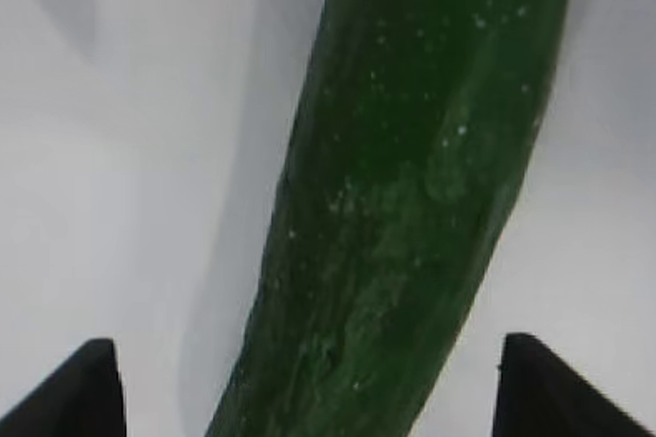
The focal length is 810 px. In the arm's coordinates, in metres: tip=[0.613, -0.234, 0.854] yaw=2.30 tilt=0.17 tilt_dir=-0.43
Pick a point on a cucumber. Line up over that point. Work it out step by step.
Cucumber: pixel (432, 67)
Where the gripper would land: (322, 307)
Offset right in the picture ≈ 0.015 m
Offset up in the picture ≈ 0.041 m
Picture right, in the arm's axes = (cos(yaw), sin(yaw)) = (cos(2.30), sin(2.30)) = (-0.666, 0.746)
Picture up, in the arm's axes = (-sin(yaw), cos(yaw)) = (-0.746, -0.666)
Move = offset right × picture right + offset up × picture up = 0.015 × (-0.666, 0.746) + 0.041 × (-0.746, -0.666) = (-0.041, -0.016) m
Goal = tip + move = (0.613, -0.234) + (-0.041, -0.016) = (0.572, -0.250) m
Distance to move = √((-0.041)² + (-0.016)²) = 0.044 m
Lined up to begin with (within 0.02 m)? 0.044 ≥ 0.02, so no
